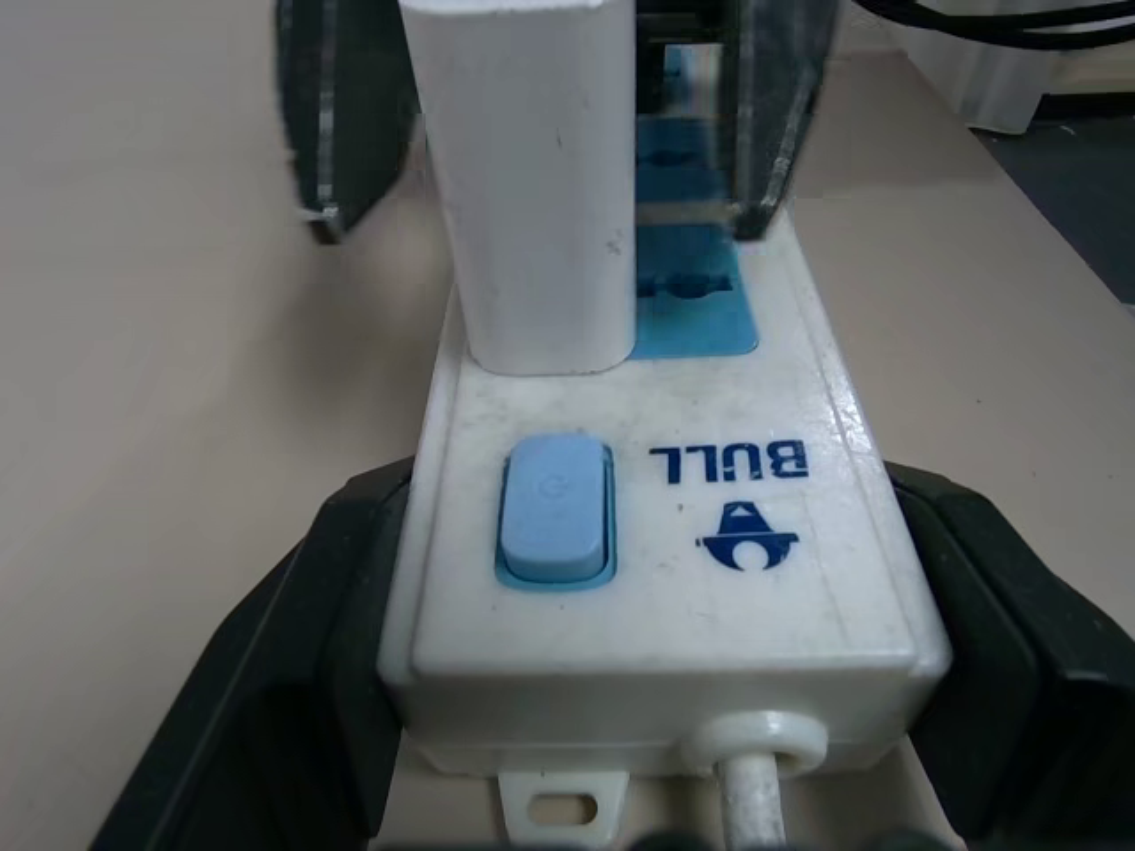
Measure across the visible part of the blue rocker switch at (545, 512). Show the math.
Physical size ≈ 1.2 cm
Opposite edges: (500, 512), (612, 512)
Size in the image = 612 − 500 = 112 px
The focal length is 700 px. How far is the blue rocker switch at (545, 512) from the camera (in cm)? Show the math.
Depth = focal length × physical size ÷ size in the image = 700 × 1.2 ÷ 112 = 7.5 cm
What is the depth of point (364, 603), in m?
0.07
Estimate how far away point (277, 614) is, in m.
0.07
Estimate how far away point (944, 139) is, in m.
0.20
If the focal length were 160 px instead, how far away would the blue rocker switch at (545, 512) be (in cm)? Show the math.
Depth = focal length × physical size ÷ size in the image = 160 × 1.2 ÷ 112 = 1.7 cm
